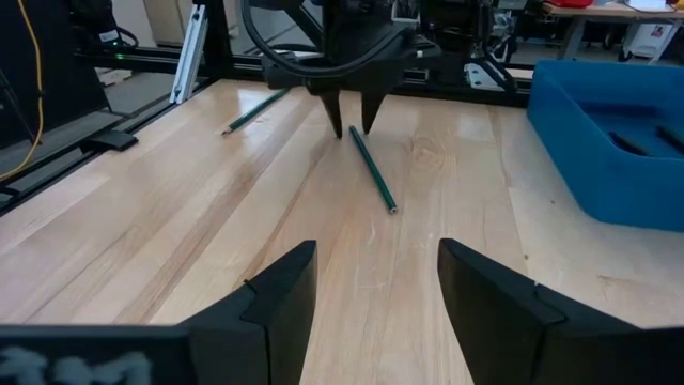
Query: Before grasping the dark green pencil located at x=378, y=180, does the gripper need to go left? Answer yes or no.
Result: no
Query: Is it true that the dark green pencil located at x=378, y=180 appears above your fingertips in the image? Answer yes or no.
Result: yes
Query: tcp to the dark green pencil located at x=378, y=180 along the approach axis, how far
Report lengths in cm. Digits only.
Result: 21.5
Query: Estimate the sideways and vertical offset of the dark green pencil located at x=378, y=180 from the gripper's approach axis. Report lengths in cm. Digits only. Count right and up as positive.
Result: 2.2, -4.7
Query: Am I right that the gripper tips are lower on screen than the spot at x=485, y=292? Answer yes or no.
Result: no
